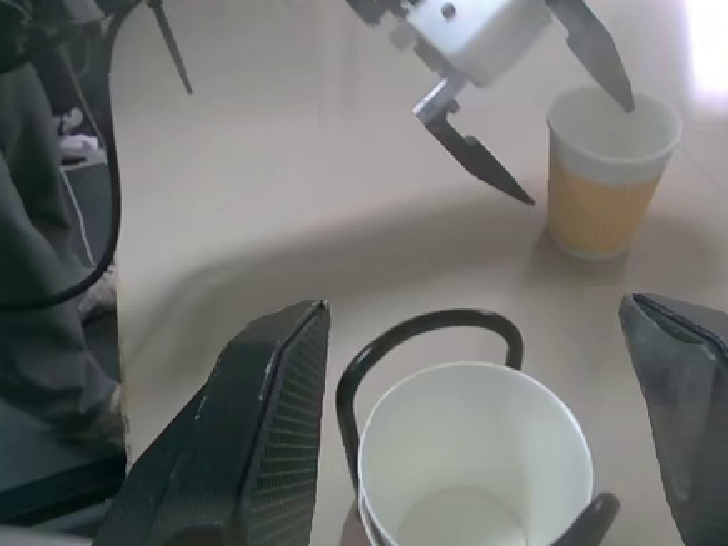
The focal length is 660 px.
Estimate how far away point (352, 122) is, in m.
0.509
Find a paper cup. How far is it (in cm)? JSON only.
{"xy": [585, 213], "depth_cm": 37.9}
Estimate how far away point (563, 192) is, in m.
0.377
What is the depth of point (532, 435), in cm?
23.5
